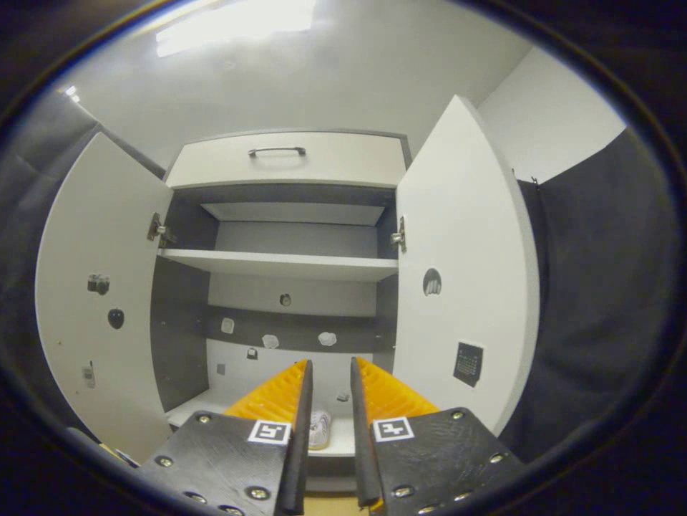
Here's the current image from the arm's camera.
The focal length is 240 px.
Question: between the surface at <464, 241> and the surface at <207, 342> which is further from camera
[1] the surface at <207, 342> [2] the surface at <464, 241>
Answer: [1]

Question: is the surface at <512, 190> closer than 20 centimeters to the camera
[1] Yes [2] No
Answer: [1]

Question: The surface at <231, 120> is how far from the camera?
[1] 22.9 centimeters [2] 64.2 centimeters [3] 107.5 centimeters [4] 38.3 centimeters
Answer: [3]

